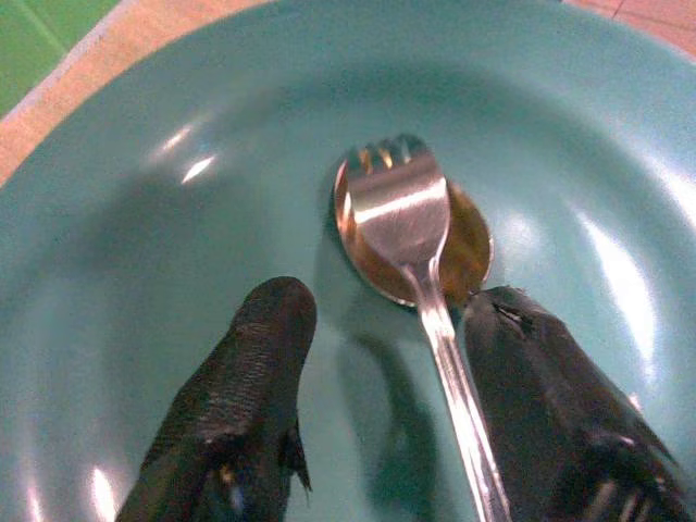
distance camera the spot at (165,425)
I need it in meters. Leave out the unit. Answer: 0.06
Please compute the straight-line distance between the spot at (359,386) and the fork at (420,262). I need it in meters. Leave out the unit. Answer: 0.04
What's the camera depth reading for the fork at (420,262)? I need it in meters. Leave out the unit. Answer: 0.11
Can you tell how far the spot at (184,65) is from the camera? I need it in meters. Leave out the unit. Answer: 0.13
